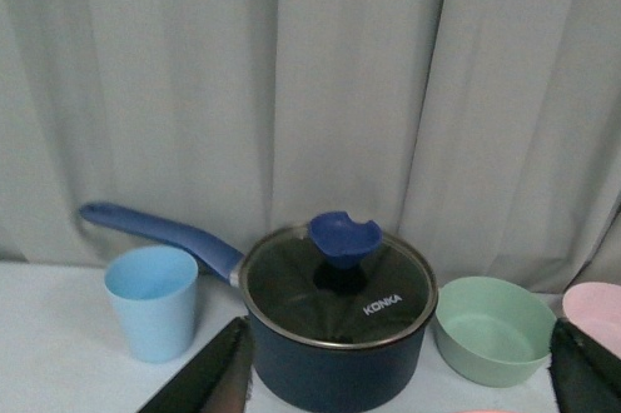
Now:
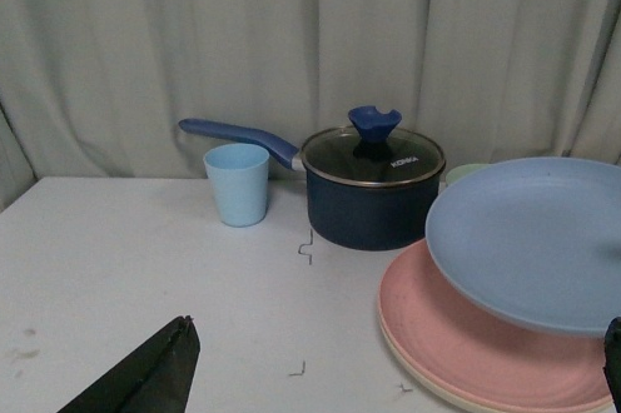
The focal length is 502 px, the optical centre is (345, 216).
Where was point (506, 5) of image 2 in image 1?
[534, 91]
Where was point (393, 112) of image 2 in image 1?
[370, 223]
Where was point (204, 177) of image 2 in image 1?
hidden
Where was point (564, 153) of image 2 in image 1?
[584, 264]
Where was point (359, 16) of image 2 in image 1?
[333, 90]
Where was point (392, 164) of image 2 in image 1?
[365, 309]
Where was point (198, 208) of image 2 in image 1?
[102, 324]
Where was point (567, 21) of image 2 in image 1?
[609, 113]
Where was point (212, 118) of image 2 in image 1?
[126, 203]
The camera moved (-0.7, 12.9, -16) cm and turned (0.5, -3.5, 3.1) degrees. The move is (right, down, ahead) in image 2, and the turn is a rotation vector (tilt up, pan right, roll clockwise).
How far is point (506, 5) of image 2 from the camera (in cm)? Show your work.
Match in image 1: (534, 91)
Lens distortion: small
With the camera's turn undone = (534, 91) rotated by (-0.5, 3.5, -3.1) degrees = (562, 81)
Shift in y = 81 − 5 = 76 px
Pixels from centre = 81 − 216 = -135 px
Depth = (focal length × move down − pixels from centre × move ahead) ÷ shift = (502 × 12.9 − (-135) × (-16)) ÷ 76 = (6475.8 − 2160) ÷ 76 = 4315.8 ÷ 76 = 56.8 cm
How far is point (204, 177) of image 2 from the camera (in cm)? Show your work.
Match in image 1: hidden, so can't triangulate
Estimated depth ≈ 71.1 cm
